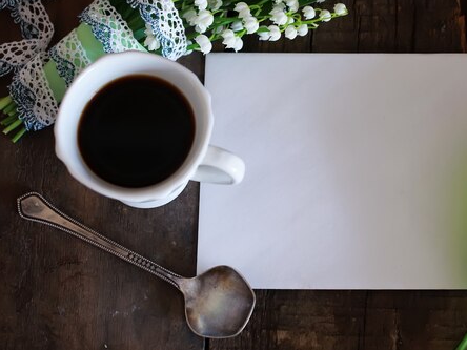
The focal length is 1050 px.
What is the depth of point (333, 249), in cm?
53.7
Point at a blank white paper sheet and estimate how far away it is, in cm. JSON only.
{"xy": [356, 164], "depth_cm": 54.2}
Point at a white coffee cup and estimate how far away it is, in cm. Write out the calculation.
Location: (196, 157)
Edges: (67, 91), (242, 178)
Apparent span = √((242 - 67)² + (178 - 91)²) = 195 px
Real span ≈ 8.7 cm
Distance from the camera = focal length × real span / apparent span = 1050 × 8.7 / 195 = 46.8 cm
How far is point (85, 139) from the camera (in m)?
0.479
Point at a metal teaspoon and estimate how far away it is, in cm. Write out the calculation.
Location: (201, 291)
Edges: (18, 199), (249, 316)
Apparent span = √((249 - 18)² + (316 - 199)²) = 259 px
Real span ≈ 13.1 cm
Distance from the camera = focal length × real span / apparent span = 1050 × 13.1 / 259 = 53.1 cm
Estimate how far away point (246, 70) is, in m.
0.545
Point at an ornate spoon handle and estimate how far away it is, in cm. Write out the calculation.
Location: (87, 234)
Edges: (18, 199), (178, 281)
Apparent span = √((178 - 18)² + (281 - 199)²) = 180 px
Real span ≈ 9.1 cm
Distance from the camera = focal length × real span / apparent span = 1050 × 9.1 / 180 = 53.1 cm
